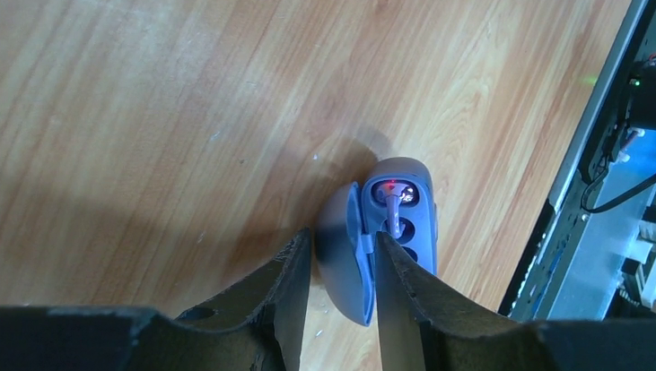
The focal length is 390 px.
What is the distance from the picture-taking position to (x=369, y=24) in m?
0.147

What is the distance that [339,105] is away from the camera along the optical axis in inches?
5.83

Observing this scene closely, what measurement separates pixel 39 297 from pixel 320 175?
93 mm

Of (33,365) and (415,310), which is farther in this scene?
(415,310)

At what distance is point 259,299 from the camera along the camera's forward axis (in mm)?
82

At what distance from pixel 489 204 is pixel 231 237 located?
18.9 cm

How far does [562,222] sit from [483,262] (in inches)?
6.44

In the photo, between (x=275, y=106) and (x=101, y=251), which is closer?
(x=101, y=251)

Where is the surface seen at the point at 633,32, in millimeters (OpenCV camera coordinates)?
(301, -151, 368)

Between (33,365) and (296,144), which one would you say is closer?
(33,365)

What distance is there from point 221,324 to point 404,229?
9.6 cm

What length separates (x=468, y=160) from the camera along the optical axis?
0.223 m

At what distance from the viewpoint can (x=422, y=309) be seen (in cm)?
7.5

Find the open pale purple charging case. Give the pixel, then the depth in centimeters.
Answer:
[425,220], 14.5 centimeters

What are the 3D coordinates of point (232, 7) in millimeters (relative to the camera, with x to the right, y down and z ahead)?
(-27, -51, 112)

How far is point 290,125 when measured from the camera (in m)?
0.136

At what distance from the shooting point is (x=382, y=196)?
145mm

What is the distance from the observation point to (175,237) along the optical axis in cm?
11.9
